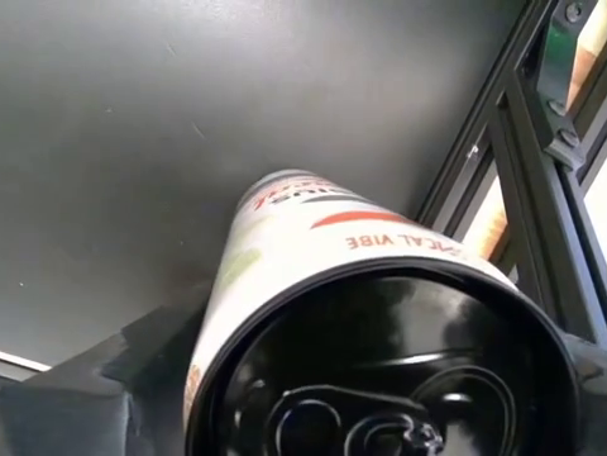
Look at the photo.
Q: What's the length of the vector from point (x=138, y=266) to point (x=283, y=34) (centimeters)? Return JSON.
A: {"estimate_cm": 13.0}
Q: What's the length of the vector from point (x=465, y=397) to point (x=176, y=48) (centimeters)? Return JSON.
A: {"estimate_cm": 17.8}
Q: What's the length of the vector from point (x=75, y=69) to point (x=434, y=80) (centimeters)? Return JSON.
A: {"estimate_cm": 16.9}
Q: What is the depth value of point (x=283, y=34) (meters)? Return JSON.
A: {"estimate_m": 0.190}
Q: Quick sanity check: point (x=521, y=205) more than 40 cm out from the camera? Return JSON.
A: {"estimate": false}
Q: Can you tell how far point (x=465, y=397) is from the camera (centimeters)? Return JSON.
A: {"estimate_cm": 6.5}
